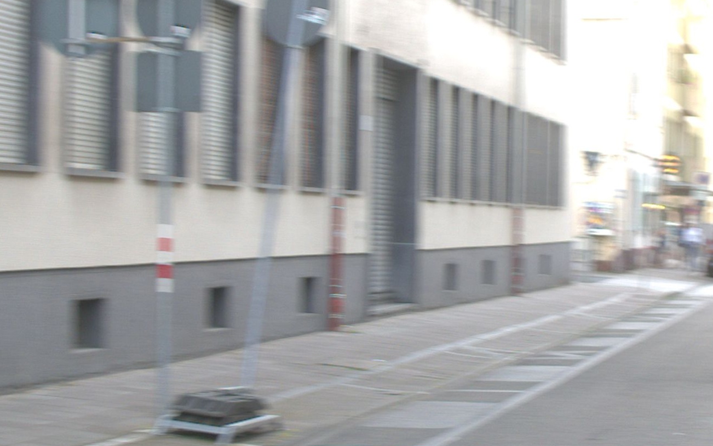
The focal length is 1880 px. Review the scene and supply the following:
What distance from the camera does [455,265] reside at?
31746mm

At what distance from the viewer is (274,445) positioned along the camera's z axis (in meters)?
13.0

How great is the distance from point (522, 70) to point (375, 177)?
12.0 m

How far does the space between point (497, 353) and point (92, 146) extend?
7.49 metres

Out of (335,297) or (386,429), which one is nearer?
(386,429)

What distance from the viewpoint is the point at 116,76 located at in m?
17.3

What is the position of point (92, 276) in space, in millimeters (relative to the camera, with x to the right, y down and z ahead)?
(-2321, 463, 16450)

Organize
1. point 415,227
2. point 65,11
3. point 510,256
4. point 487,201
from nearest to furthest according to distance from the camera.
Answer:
point 65,11
point 415,227
point 487,201
point 510,256

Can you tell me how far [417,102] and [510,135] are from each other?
7.32 metres

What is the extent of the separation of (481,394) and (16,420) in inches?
207

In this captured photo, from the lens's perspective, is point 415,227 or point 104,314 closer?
point 104,314

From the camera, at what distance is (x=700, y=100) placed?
7910cm

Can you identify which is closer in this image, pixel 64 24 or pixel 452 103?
pixel 64 24

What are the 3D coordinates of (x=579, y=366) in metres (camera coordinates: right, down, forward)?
(2.44, 1.56, 20.57)

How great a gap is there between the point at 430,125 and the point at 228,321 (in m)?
10.1

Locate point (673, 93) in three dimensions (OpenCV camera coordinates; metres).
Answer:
(11.83, -4.76, 70.07)

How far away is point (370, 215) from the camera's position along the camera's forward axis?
25.9 metres

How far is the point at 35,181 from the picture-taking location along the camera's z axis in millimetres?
15309

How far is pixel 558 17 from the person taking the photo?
42261mm

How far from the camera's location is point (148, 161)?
699 inches

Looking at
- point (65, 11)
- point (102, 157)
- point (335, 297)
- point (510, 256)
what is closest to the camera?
point (65, 11)

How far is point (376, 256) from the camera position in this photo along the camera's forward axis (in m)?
26.4

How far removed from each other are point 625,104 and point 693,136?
1984 cm
